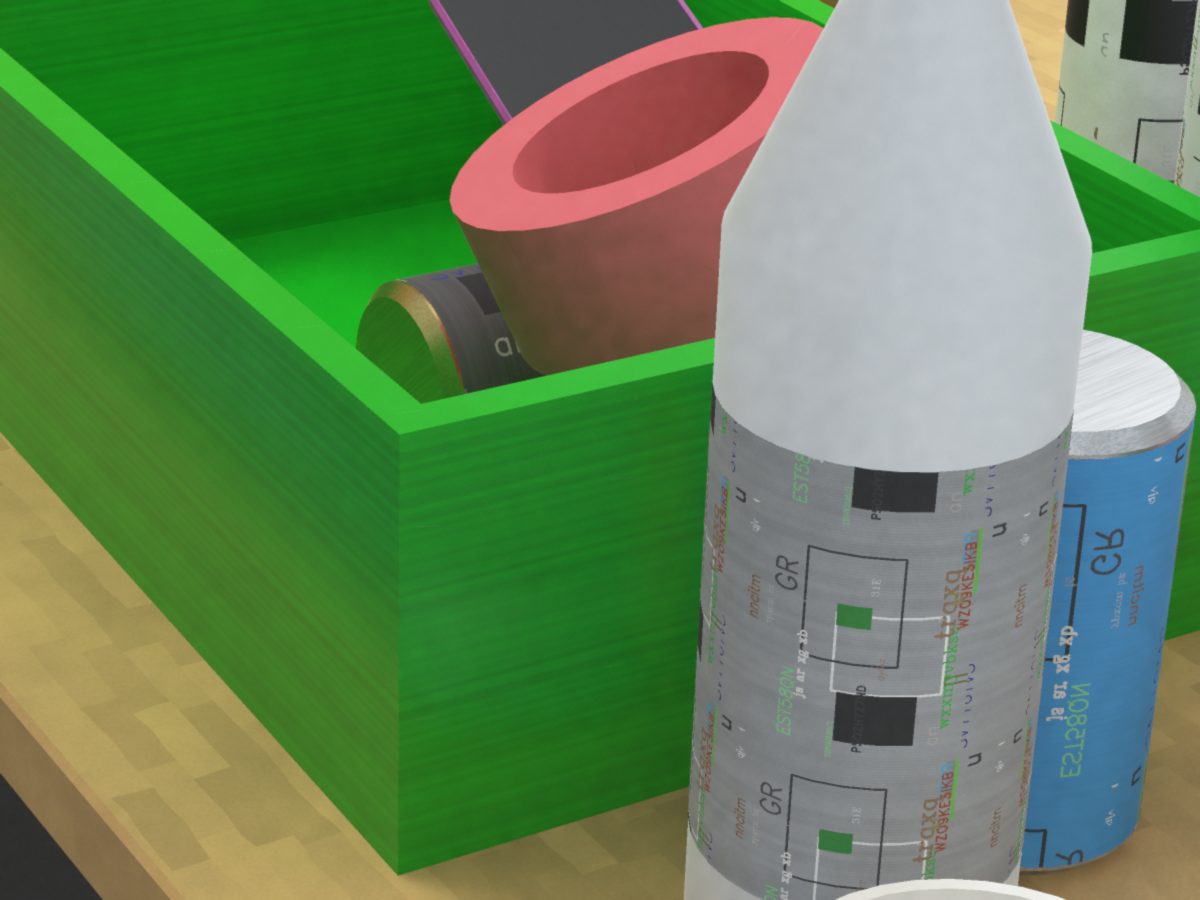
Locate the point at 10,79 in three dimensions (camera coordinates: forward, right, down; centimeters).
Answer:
(86.8, -17.1, -10.7)

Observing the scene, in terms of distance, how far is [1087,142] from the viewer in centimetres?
85.2

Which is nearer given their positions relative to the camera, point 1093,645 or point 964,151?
point 964,151

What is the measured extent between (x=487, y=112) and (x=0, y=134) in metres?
0.27

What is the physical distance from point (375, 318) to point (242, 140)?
18.6 cm

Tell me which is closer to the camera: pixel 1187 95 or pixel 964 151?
pixel 964 151

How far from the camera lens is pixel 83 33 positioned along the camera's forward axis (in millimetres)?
1002

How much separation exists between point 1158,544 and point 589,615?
0.14 m

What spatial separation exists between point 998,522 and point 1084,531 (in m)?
0.08

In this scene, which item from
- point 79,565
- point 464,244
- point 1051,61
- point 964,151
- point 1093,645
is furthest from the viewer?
point 1051,61

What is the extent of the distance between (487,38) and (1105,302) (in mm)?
261

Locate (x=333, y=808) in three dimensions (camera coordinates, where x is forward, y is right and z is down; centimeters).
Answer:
(75.3, -6.7, 9.0)

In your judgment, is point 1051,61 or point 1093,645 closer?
point 1093,645

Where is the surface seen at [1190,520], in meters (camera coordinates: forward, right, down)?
(0.826, 0.163, 0.019)

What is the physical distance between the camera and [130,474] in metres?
0.84

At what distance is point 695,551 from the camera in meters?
0.73

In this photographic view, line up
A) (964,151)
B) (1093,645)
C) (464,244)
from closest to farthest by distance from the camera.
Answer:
(964,151) < (1093,645) < (464,244)

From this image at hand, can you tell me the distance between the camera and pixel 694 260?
30.61 inches

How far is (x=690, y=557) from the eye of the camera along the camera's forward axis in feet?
2.41

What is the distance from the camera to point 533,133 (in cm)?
84.5

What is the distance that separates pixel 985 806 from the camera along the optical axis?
64.7 centimetres

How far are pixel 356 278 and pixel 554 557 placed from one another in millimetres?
345

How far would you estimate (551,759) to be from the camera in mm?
739
